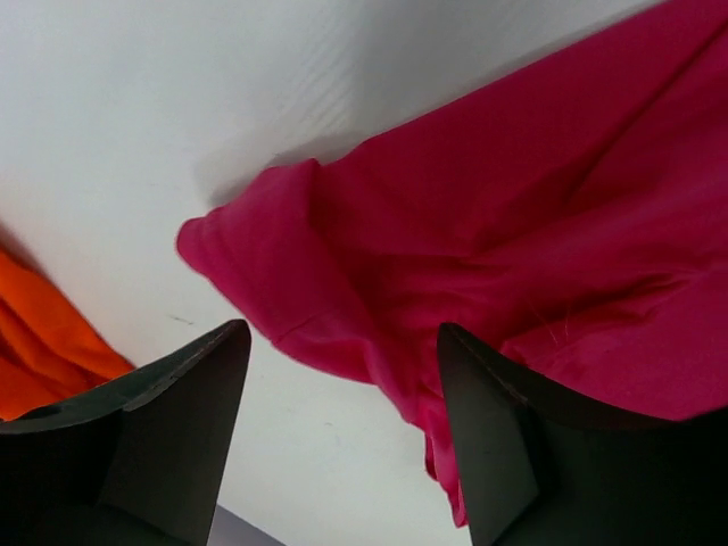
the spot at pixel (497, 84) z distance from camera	14.9 centimetres
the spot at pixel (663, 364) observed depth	18.8 centimetres
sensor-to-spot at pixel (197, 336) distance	26.7 centimetres
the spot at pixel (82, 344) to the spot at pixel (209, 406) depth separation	16.6 centimetres
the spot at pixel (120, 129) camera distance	19.4 centimetres
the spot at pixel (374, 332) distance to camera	17.2 centimetres
